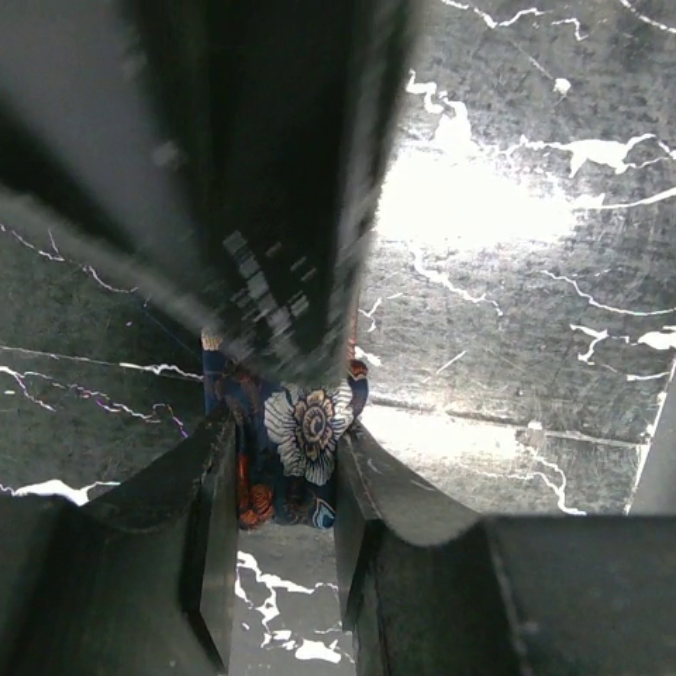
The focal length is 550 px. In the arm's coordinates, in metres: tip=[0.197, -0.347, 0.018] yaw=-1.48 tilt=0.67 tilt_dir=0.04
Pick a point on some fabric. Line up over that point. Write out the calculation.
Fabric: pixel (290, 428)
Spot straight below the gripper: (290, 414)
Error right in the image ~ 0.000 m
Error up in the image ~ 0.008 m (measured in the arm's xy plane; from this camera angle, the point appears below the landing spot)
Image right, in the arm's axes = (cos(yaw), sin(yaw)) = (cos(-1.48), sin(-1.48)) = (0.091, -0.996)
Image up, in the arm's axes = (-sin(yaw), cos(yaw)) = (0.996, 0.091)
Move = error right * image right + error up * image up = 0.000 * (0.091, -0.996) + 0.008 * (0.996, 0.091) = (0.008, 0.001) m
Goal = tip + move = (0.197, -0.347) + (0.008, 0.001) = (0.205, -0.346) m
Length of the move = sqrt(0.008**2 + 0.001**2) = 0.008 m
Already lined up (within 0.02 m)? 0.008 < 0.02, so yes
